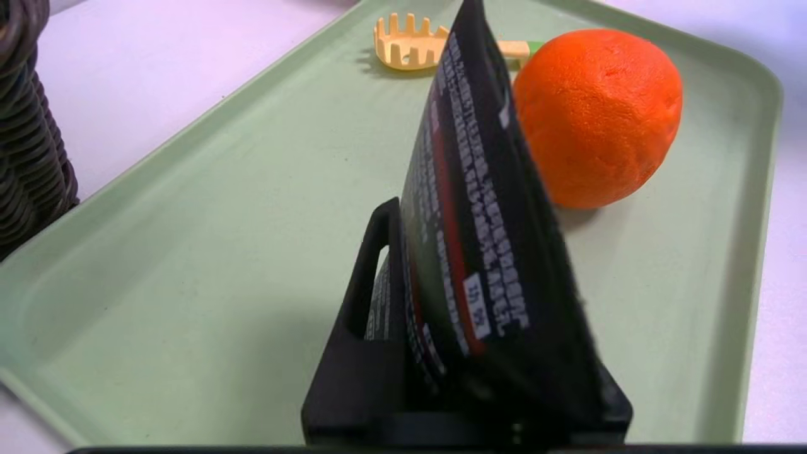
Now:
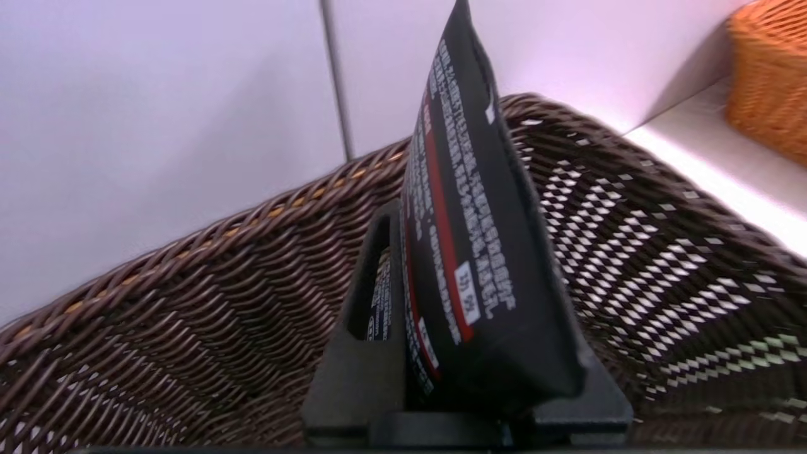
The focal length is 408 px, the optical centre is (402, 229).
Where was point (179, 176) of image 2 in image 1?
out of view
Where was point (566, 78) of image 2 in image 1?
out of view
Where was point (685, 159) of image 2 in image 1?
out of view
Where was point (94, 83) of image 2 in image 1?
out of view
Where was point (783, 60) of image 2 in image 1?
out of view
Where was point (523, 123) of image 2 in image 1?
out of view
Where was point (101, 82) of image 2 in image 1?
out of view
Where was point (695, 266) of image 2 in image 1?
out of view
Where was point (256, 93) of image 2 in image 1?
out of view
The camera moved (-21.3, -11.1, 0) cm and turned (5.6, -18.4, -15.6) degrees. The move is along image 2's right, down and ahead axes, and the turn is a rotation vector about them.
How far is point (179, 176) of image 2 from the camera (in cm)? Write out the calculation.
In image 1: out of view, so can't triangulate
Estimated depth ≈ 15.2 cm
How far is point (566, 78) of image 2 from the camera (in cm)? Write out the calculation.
In image 1: out of view, so can't triangulate
Estimated depth ≈ 25.4 cm
